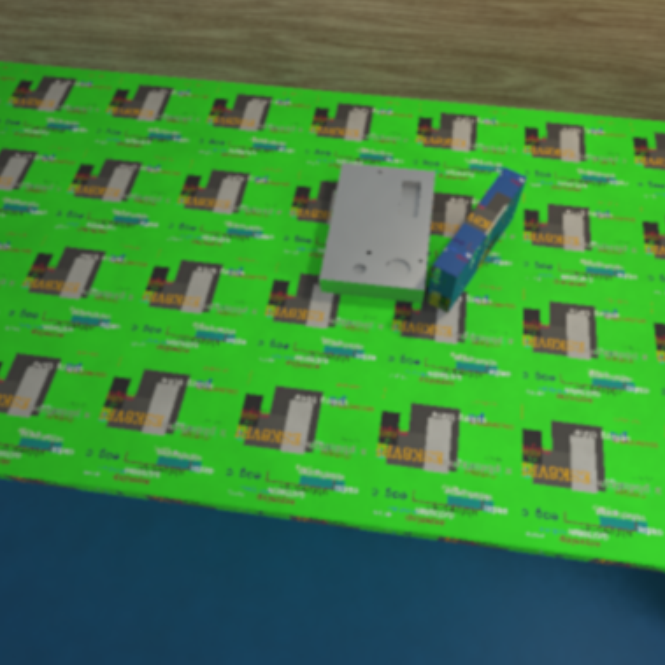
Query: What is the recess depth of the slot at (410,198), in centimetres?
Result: 1.0 centimeters
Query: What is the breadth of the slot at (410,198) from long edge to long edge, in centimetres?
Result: 2.5 centimeters
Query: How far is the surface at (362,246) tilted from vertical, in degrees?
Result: 89°
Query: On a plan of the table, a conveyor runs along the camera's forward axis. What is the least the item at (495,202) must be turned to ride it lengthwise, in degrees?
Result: 40°
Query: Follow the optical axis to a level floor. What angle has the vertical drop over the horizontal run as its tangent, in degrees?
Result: 62°
